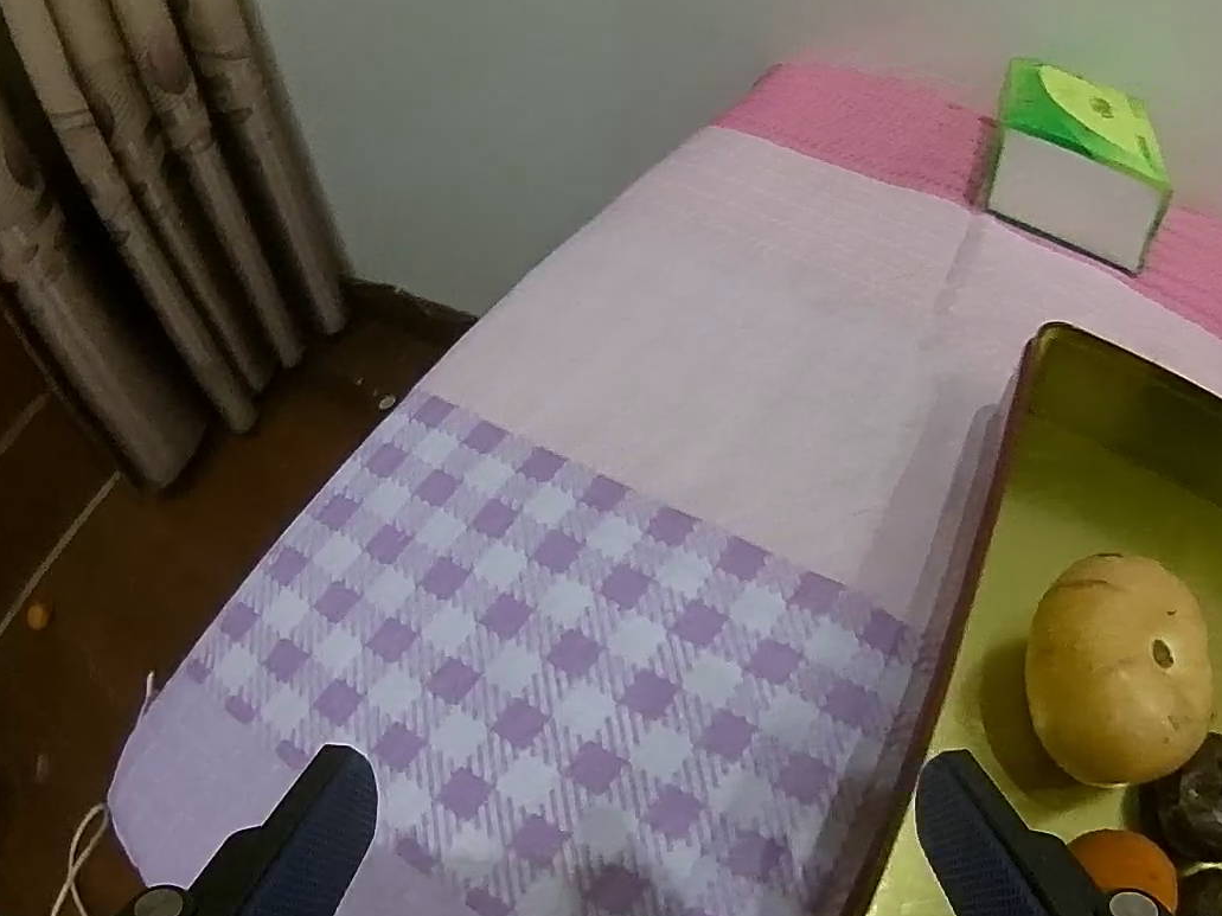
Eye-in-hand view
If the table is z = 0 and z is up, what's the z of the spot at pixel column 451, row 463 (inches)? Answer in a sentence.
Its height is 0.0 inches.
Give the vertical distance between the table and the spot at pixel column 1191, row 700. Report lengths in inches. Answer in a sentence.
It's 1.8 inches up.
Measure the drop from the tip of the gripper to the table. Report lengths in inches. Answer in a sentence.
I'd estimate 2.7 inches.
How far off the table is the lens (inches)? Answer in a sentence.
It's 7.9 inches up.
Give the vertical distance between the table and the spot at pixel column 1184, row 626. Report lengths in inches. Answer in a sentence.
It's 1.8 inches up.
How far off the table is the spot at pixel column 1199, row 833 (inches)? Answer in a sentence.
It's 0.8 inches up.
